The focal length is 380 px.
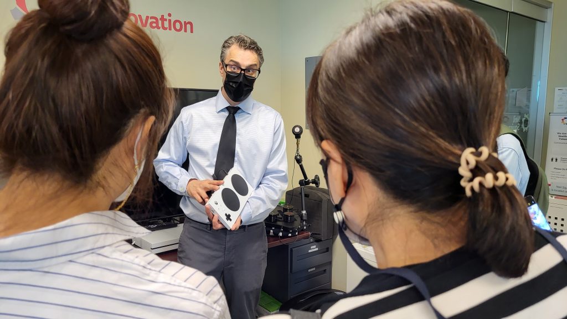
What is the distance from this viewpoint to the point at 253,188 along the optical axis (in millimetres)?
2098

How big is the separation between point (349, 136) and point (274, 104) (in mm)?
2732

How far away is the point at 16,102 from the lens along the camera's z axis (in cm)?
58

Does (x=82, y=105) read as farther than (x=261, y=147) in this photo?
No

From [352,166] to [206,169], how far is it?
150 centimetres

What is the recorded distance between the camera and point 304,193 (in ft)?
9.14

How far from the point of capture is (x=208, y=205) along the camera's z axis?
1.79 metres

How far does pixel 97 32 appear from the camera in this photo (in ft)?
2.00

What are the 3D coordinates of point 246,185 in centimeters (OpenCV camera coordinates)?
(-20, 14, 200)

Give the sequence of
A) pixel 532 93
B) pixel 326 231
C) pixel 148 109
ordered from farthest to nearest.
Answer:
pixel 532 93 > pixel 326 231 > pixel 148 109

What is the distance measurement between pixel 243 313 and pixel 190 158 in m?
0.89

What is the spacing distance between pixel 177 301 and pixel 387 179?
408mm

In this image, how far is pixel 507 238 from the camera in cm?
52

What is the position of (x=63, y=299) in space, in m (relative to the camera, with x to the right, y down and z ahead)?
(-0.34, 0.22, 0.59)

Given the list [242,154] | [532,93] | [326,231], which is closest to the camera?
[242,154]

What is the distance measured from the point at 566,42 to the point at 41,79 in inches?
154

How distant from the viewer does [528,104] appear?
3.35 metres

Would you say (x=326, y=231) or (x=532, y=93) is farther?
(x=532, y=93)

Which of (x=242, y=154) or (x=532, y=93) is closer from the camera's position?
(x=242, y=154)

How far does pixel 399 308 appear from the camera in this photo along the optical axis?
0.54m

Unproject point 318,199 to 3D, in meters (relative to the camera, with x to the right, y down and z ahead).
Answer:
(0.25, 0.29, 2.69)

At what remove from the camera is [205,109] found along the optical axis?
213 cm

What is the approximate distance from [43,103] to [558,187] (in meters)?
3.61
